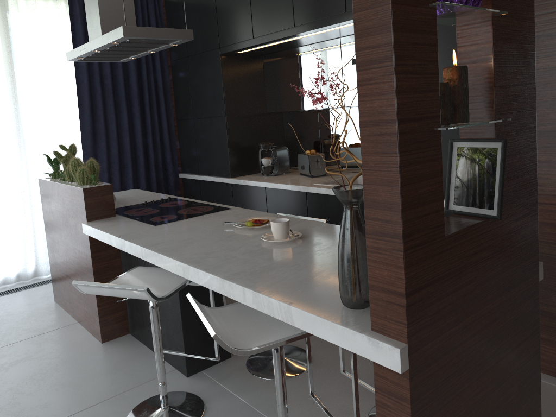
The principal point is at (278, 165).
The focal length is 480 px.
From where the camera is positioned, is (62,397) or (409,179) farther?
(62,397)

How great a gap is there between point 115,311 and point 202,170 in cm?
197

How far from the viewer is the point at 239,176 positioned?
441 cm

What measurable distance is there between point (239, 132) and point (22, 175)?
6.30ft

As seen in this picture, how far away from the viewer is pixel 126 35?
267 centimetres

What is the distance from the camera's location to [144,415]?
2155 millimetres

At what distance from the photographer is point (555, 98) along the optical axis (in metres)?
2.08

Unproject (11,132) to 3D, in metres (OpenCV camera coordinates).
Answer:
(-2.30, -0.29, 4.15)

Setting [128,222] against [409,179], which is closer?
[409,179]

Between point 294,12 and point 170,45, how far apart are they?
0.94m

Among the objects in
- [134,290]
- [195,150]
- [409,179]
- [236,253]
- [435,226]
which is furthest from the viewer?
[195,150]

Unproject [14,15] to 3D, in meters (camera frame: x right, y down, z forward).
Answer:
(-2.26, -1.29, 4.13)

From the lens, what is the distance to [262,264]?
70.8 inches

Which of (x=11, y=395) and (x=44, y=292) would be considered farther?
(x=44, y=292)

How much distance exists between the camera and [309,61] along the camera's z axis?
4065mm

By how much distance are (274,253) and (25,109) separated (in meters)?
3.29

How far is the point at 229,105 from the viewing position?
4.31 meters

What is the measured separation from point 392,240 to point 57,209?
2.84 meters

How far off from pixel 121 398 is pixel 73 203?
1.24m

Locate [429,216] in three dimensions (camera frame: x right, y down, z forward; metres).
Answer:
(0.37, 0.12, 1.16)

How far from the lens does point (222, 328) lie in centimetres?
154

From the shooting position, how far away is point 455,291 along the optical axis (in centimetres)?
125

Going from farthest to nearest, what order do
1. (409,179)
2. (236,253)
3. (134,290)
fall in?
1. (236,253)
2. (134,290)
3. (409,179)
